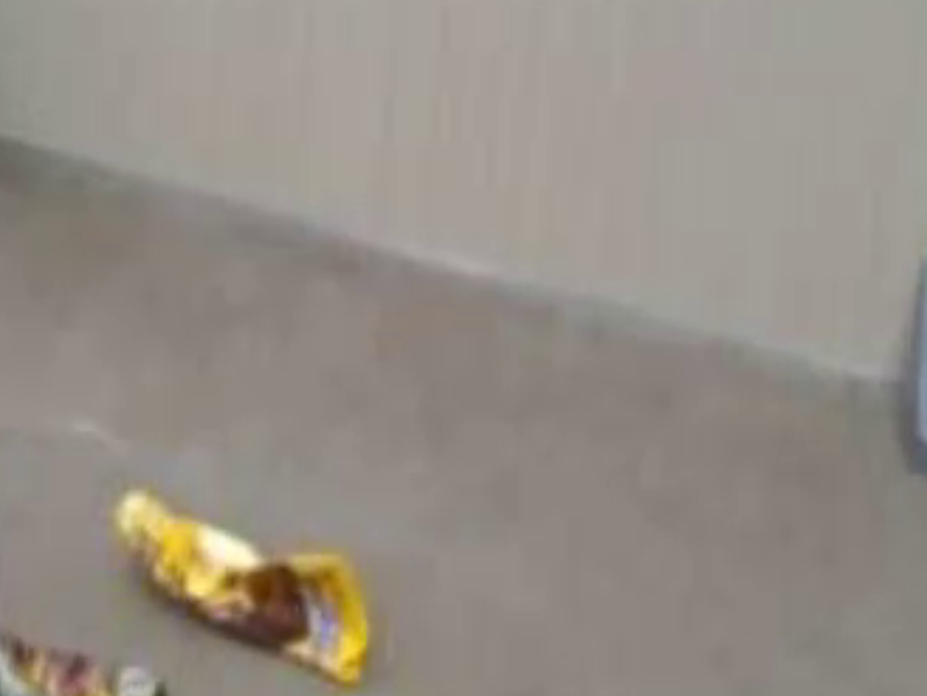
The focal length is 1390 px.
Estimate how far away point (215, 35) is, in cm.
146.4
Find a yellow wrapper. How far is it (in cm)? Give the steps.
Location: (297, 604)
Opposite edges: (114, 520), (370, 632)
Apparent size = sqrt((370 - 114)^2 + (632 - 520)^2) = 279 px
Physical size: about 18.3 cm
Distance from the camera = focal length * physical size / apparent size = 1390 * 18.3 / 279 = 91.2 cm
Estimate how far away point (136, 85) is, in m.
1.50
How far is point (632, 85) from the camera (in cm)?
138.0
